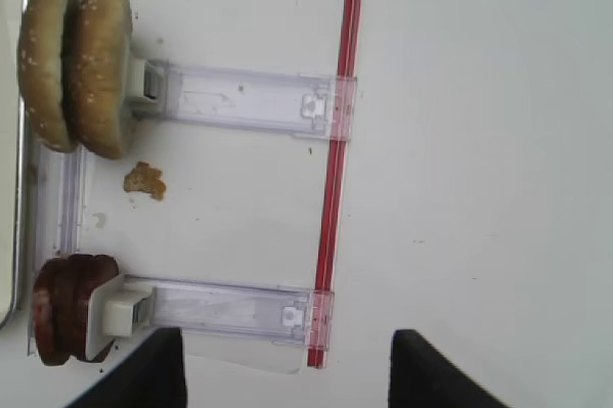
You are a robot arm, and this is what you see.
Operator: In this wrist-cam shot, is the brown crumb at 143,179 on the left or the right side of the fingers?
(A) left
(B) right
Robot: (A)
Operator: How much further along its pointing direction must the tool tip go to reach the level of the brown crumb at 143,179?
(A) 20.6 centimetres
(B) 41.4 centimetres
(C) 83.3 centimetres
Robot: (A)
